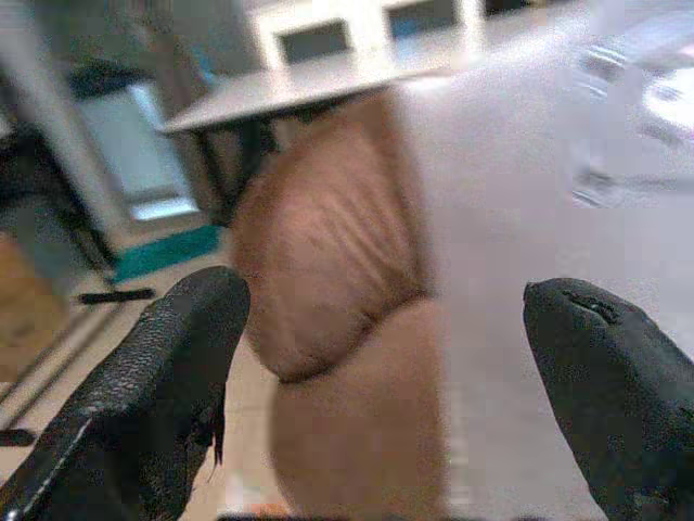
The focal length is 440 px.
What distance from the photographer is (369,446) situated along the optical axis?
570 millimetres

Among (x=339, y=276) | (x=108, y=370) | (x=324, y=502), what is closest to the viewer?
(x=108, y=370)

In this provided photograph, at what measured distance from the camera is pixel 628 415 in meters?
0.07

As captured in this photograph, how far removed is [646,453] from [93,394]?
0.08 m

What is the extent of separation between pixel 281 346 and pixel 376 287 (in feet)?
0.66

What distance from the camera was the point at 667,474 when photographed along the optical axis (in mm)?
61

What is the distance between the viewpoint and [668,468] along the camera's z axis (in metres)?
0.06

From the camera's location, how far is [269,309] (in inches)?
25.16

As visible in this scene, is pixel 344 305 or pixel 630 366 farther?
pixel 344 305

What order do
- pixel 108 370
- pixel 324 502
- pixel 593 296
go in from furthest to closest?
1. pixel 324 502
2. pixel 593 296
3. pixel 108 370

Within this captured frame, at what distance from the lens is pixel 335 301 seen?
69.8 cm

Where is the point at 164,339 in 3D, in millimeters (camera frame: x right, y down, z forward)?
(-29, 12, 68)

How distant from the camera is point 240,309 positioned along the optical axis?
97 millimetres

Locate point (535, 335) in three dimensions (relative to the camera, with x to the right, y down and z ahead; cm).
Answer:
(4.1, 1.7, 9.9)

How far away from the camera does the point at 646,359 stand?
67 mm

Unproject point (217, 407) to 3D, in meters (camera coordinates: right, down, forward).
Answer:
(-0.026, 0.028, 0.083)

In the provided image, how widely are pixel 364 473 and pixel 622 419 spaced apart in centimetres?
53.4

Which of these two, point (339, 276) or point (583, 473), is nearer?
point (583, 473)

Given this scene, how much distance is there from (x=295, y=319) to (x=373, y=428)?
0.19m

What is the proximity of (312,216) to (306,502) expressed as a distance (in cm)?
39.8

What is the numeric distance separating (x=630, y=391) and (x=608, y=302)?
0.02 metres

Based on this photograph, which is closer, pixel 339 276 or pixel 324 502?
pixel 324 502

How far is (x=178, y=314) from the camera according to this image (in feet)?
0.24
